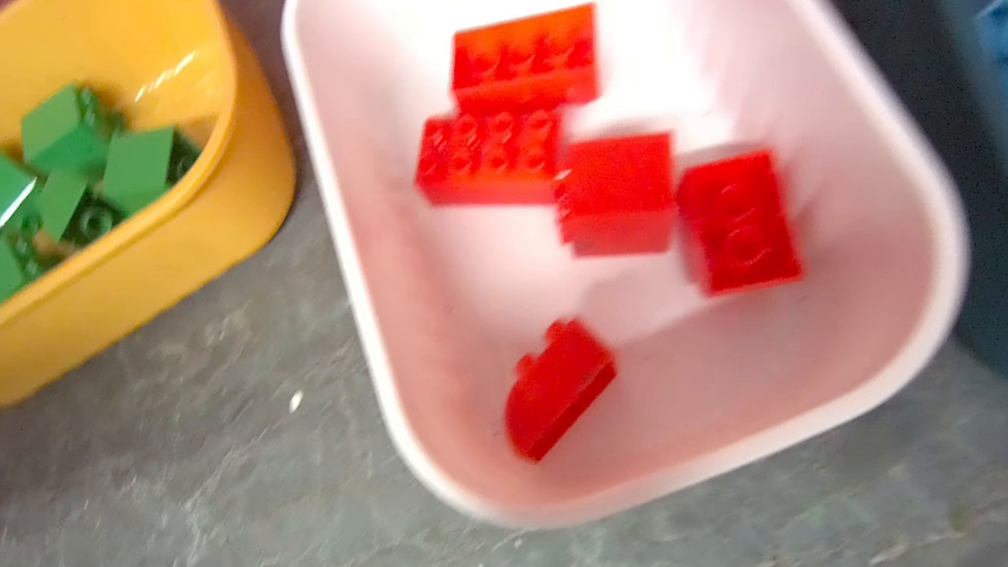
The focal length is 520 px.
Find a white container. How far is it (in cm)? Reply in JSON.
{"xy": [731, 58], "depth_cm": 19.7}
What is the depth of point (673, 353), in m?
0.20
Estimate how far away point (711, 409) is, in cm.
19.2
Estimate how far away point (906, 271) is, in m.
0.14
